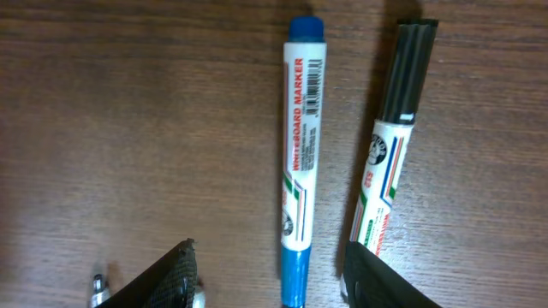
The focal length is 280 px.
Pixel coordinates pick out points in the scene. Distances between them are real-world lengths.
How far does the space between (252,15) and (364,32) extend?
46 mm

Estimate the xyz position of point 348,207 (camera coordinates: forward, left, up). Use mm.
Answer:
(141, -39, -28)

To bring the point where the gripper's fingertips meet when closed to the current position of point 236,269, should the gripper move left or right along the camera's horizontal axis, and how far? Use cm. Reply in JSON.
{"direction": "left", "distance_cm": 2.0}

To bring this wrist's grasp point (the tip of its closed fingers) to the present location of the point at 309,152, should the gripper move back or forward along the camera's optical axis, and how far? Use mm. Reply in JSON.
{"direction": "forward", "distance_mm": 22}

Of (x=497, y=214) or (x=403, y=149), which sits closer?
(x=403, y=149)

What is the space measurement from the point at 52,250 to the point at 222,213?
0.105 metres

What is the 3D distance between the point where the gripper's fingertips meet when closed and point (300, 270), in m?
0.055

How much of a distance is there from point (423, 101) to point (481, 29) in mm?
34

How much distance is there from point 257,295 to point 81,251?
0.105 metres

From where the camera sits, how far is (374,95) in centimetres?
12.1

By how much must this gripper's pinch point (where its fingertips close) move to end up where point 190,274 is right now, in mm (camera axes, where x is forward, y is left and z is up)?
(-6, 26, -4)

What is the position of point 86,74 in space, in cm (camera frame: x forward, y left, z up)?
(12.3, 8.3, 3.5)

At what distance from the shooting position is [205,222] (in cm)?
14.8

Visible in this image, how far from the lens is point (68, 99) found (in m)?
0.128

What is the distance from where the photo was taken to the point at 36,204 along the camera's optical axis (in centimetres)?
14.9

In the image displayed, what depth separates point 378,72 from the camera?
0.118 metres

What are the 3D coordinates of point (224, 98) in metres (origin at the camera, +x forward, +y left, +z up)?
(0.124, 0.021, 0.024)

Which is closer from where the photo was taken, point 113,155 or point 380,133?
point 380,133

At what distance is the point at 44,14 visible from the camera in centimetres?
11.5

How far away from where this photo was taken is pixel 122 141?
134 millimetres

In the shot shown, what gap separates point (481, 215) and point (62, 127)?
21.2cm

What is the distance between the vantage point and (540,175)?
0.432 ft

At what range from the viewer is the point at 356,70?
0.118 m

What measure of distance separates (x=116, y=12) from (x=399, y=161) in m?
0.133
